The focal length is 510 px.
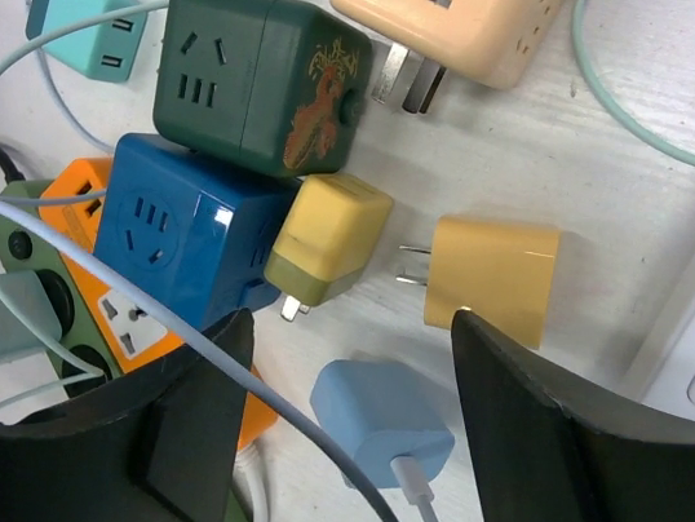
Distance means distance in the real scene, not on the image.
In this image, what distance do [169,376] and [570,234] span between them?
150 millimetres

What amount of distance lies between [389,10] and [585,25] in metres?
0.08

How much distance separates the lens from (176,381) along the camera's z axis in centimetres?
9.3

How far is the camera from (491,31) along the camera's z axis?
134 mm

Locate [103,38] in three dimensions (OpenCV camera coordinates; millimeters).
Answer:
(-112, -102, 233)

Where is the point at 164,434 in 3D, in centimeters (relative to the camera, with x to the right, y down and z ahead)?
(-3.0, 2.9, 8.4)

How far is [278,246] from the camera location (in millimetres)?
189

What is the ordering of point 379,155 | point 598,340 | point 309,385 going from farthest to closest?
point 309,385
point 379,155
point 598,340

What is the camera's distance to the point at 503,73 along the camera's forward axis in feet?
0.51

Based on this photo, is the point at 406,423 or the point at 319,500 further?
the point at 319,500

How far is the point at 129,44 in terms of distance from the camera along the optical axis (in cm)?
24.6

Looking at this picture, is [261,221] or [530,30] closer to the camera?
[530,30]

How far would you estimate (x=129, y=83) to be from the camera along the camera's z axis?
0.26 meters

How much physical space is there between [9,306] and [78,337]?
3.8 cm

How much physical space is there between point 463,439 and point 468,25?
6.44 inches

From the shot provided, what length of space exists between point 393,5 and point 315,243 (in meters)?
0.08

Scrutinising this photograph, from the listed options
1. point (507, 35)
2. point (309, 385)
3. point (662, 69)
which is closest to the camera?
point (507, 35)

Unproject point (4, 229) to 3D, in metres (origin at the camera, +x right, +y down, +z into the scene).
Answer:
(-0.184, -0.017, 0.273)

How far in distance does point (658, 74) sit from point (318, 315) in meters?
0.16

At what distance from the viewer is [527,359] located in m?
0.10

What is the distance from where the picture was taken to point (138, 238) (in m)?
0.19

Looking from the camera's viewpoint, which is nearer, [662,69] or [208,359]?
[208,359]

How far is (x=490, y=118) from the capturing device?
0.19 m
